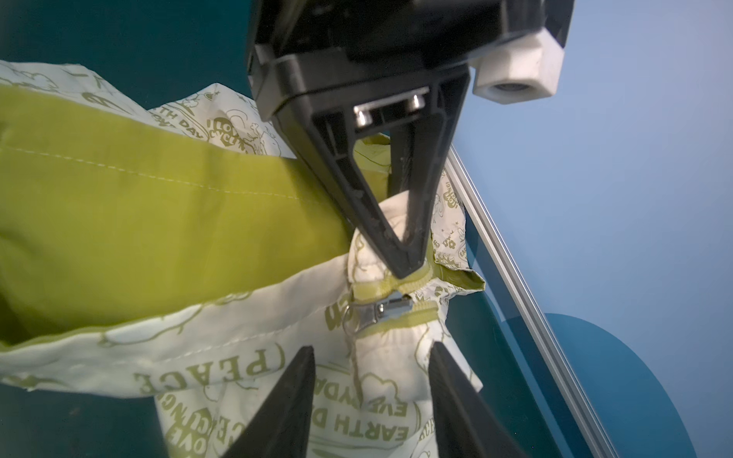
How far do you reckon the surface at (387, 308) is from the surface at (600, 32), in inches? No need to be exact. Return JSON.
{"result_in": 22}

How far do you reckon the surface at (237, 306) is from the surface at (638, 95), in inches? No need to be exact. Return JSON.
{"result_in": 23}

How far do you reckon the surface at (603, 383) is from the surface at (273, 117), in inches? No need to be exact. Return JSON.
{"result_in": 24}

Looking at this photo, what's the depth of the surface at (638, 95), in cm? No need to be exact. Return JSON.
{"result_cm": 37}

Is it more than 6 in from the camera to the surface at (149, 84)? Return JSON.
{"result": true}

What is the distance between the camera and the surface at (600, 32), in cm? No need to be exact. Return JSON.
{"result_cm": 39}

